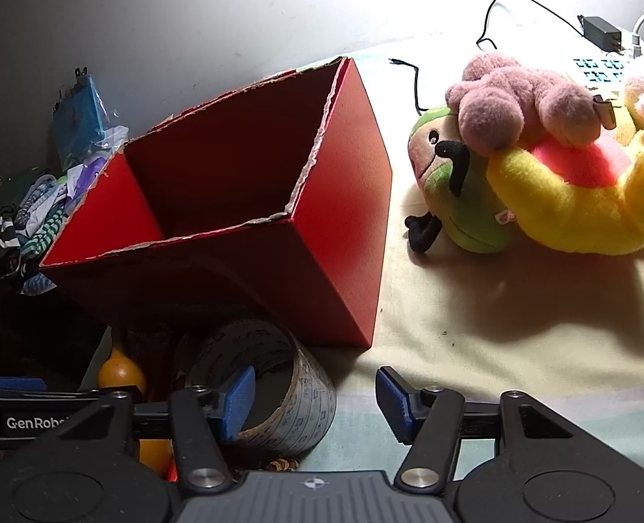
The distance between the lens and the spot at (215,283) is 8.5 in.
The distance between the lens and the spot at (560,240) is 7.4 in.
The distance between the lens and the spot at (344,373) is 9.6 in.
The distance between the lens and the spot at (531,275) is 9.2 in.
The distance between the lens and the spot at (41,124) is 35.4 in.
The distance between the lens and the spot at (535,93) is 7.7 in.
